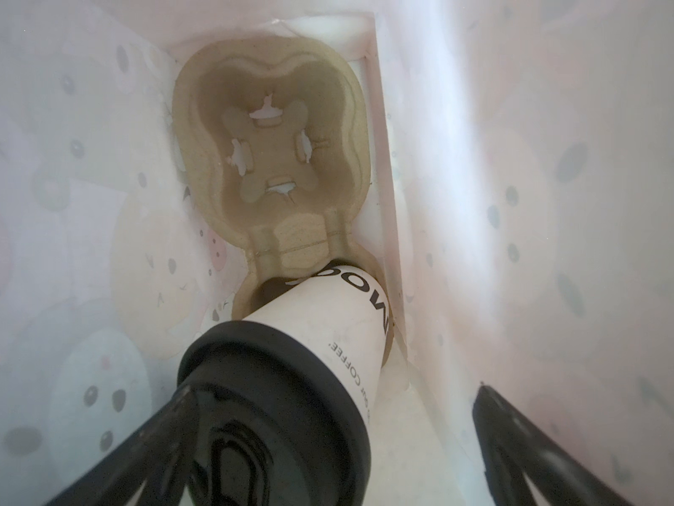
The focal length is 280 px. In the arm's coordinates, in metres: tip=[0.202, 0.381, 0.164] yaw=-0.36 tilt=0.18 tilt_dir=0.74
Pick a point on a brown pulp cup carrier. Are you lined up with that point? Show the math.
Brown pulp cup carrier: at (276, 160)
Where the gripper would land: (320, 275)
Error right in the picture ~ -0.028 m
Error up in the picture ~ 0.066 m
Picture right, in the arm's axes = (cos(yaw), sin(yaw)) = (cos(-0.36), sin(-0.36)) = (0.936, -0.352)
Picture up, in the arm's axes = (-sin(yaw), cos(yaw)) = (0.352, 0.936)
Move = error right * picture right + error up * picture up = -0.028 * (0.936, -0.352) + 0.066 * (0.352, 0.936) = (-0.003, 0.072) m
Goal = tip + move = (0.202, 0.381) + (-0.003, 0.072) = (0.199, 0.453) m
Length of the move = sqrt((-0.003)**2 + 0.072**2) = 0.072 m
Lined up (within 0.02 m)? 0.072 >= 0.02, so no
